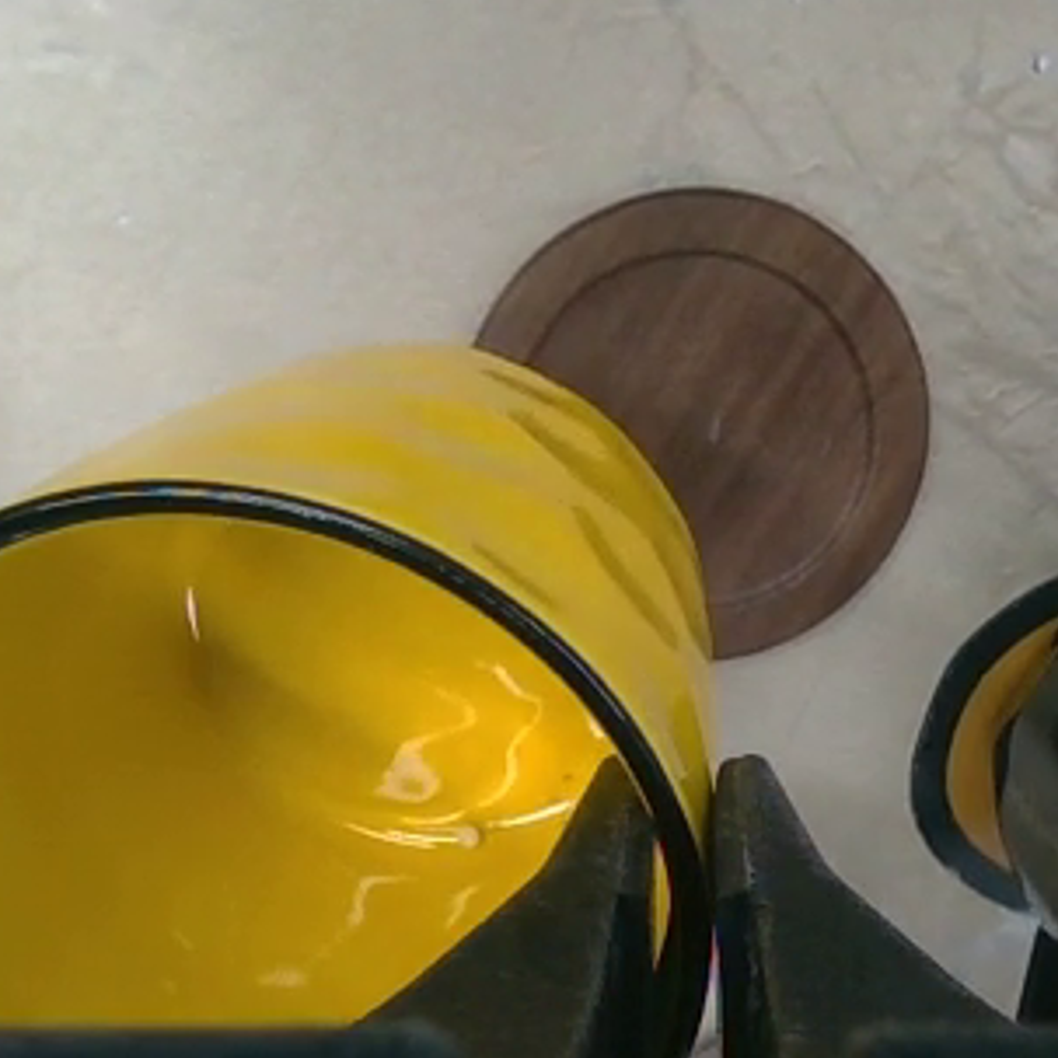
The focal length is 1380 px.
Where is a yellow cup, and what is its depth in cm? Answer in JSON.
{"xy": [256, 724], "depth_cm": 18.9}
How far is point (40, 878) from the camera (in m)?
0.16
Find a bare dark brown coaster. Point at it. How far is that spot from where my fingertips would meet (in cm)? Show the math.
Where the fingertips would meet: at (686, 782), depth ~ 15.0 cm
Bare dark brown coaster: at (745, 410), depth ~ 26.2 cm
Forward = object depth - fingertip depth = 26.2 - 15.0 = 11.2 cm
Right of the fingertips ~ 1.0 cm
Down from the fingertips ~ -5.9 cm
Distance = sqrt(forward**2 + right**2 + down**2) = sqrt(11.2**2 + 1.0**2 + (-5.9)**2) = 12.7 cm
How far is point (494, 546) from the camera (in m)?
0.12
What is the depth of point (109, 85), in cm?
23.7
